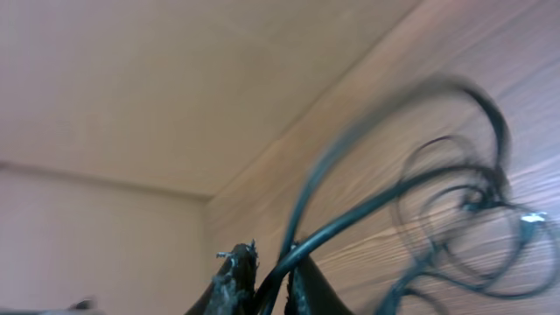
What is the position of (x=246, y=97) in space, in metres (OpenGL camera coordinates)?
(-0.078, 0.145, -0.707)

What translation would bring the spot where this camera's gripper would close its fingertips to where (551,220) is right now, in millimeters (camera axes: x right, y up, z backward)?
(344, -47, -259)

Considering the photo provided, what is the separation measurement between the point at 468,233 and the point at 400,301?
0.539ft

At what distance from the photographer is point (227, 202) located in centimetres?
104.0

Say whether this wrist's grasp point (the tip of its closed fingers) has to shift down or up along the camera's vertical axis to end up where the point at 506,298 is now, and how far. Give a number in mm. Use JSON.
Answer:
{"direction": "down", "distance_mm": 155}

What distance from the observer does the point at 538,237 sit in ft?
1.180

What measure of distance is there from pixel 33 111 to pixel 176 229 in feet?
1.882

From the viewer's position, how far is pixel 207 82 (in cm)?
64.8

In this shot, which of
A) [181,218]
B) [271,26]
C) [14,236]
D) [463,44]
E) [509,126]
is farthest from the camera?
[181,218]

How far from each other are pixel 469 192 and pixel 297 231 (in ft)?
1.300

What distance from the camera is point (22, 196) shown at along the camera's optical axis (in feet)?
2.625

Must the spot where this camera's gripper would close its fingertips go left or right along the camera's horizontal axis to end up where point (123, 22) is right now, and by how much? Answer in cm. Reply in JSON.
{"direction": "left", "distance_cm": 27.5}

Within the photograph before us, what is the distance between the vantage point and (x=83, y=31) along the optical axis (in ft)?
1.650

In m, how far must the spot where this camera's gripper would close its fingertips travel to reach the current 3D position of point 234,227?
0.908

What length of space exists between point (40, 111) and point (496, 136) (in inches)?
35.10

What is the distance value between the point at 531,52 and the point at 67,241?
3.696 feet

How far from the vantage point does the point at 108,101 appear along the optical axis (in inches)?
25.33

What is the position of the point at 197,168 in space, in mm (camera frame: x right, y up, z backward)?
(-265, -41, -938)

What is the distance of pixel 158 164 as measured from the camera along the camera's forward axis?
2.897 ft

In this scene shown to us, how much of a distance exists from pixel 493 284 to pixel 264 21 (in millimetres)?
566

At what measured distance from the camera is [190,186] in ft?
3.380

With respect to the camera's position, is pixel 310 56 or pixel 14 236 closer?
pixel 310 56

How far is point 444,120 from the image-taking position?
0.479m

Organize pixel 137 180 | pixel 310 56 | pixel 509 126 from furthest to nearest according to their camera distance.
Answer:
pixel 137 180
pixel 310 56
pixel 509 126

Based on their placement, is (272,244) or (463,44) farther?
(272,244)

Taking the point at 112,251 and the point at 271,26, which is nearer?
the point at 271,26

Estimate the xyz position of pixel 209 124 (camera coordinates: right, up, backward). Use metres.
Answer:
(-0.184, 0.085, -0.769)
